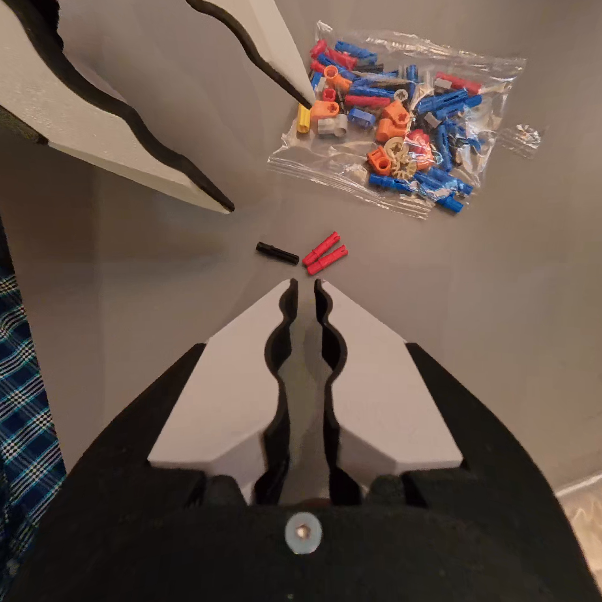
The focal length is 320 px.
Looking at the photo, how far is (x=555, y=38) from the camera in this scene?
16.9cm

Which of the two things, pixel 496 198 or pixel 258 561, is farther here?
pixel 496 198

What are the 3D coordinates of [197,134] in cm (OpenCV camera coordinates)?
(-6.0, -9.6, 19.1)

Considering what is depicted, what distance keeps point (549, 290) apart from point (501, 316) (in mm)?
27

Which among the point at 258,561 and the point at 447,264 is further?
the point at 447,264

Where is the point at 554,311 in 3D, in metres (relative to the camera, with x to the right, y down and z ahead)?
(0.127, 0.006, 0.156)

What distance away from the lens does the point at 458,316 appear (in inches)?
6.38

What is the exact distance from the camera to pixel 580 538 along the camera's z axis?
14.3cm

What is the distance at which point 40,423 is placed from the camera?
0.665ft

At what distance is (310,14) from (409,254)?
150 mm

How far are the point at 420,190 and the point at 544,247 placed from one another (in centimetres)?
6.9

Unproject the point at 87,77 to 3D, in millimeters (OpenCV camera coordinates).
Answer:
(-88, -91, 137)

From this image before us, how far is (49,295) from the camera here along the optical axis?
193 millimetres

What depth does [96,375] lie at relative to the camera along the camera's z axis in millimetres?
184

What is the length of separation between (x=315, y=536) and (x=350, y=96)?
196 mm

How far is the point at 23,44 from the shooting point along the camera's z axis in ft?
0.306

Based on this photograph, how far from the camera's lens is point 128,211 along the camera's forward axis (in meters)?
0.192

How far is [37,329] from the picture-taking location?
19.2 cm

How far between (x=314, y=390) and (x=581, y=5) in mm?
245

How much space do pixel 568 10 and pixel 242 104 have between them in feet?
0.586

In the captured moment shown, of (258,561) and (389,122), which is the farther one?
(389,122)
